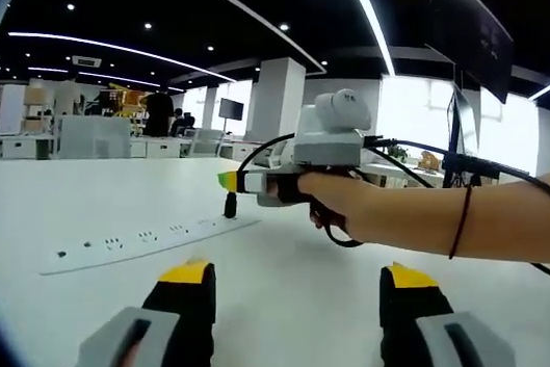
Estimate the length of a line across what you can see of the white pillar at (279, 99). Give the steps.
Real span ≈ 99.3 cm
Endpoints: (254, 96), (302, 102)
Apparent span = sqrt((302 - 254)^2 + (102 - 96)^2) = 48 px
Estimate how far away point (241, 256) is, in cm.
20.1
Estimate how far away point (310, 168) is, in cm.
21.3
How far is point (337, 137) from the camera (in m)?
0.19
